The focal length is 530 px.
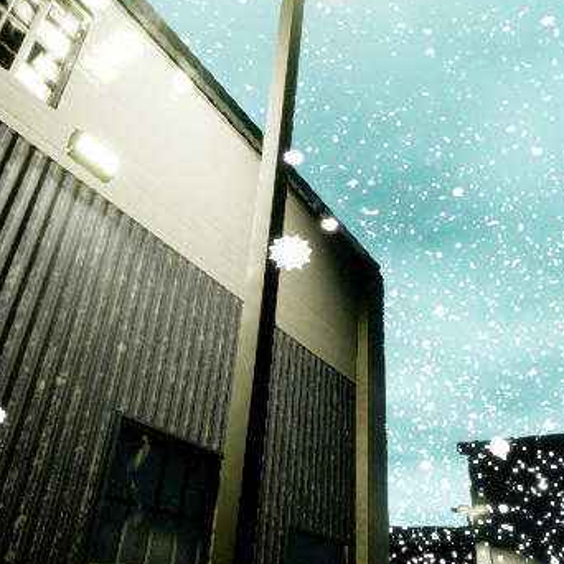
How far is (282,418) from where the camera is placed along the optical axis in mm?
6696

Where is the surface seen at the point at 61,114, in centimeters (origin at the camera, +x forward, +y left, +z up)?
(503, 210, 157)

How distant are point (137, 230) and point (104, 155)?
790mm

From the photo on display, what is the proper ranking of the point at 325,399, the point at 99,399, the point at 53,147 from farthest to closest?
the point at 325,399 > the point at 53,147 > the point at 99,399

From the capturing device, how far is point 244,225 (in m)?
7.16

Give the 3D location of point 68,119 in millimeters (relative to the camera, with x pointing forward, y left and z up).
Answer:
(5085, 2058, 1540)

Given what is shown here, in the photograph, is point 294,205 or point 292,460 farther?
point 294,205

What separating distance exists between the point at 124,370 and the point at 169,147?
2.80 meters

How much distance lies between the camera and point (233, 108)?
7.45m

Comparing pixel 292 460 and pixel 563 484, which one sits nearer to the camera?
pixel 292 460

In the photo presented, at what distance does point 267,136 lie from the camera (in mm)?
4732

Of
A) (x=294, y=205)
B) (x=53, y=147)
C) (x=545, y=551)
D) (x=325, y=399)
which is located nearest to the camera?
(x=53, y=147)

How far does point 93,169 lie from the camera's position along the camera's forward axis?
5084 millimetres

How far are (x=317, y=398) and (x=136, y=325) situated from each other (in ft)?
11.1

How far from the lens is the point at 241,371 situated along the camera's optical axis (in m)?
3.49

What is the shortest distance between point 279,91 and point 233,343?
9.33 ft

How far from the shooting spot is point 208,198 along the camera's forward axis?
6.63 metres

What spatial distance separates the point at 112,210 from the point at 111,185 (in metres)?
0.27

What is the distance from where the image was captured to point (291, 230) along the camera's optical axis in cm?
820

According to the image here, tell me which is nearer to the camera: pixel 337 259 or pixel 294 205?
pixel 294 205

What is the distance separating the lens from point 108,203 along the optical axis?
521 cm

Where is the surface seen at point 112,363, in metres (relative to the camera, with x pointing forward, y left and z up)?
(4.71, 1.56, -0.75)

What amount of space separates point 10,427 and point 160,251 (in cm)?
246
